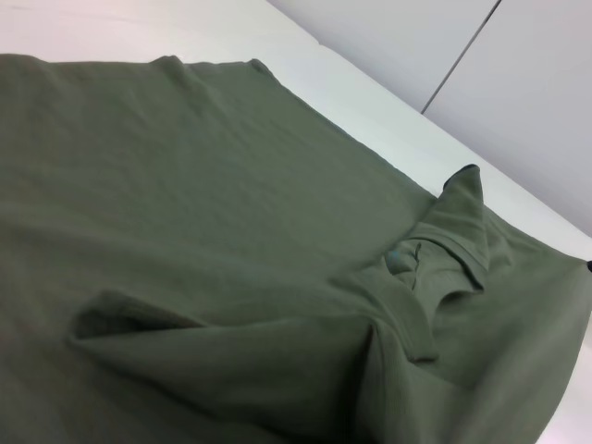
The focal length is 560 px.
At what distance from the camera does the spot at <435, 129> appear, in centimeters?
About 88.4 centimeters.
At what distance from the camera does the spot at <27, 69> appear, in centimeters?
About 38.5 centimeters.
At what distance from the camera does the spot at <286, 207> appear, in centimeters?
About 42.3 centimeters.
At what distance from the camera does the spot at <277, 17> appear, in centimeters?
About 95.7 centimeters.
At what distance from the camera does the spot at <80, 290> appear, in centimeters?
About 26.1 centimeters.
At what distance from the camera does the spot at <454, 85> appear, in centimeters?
About 92.7 centimeters.
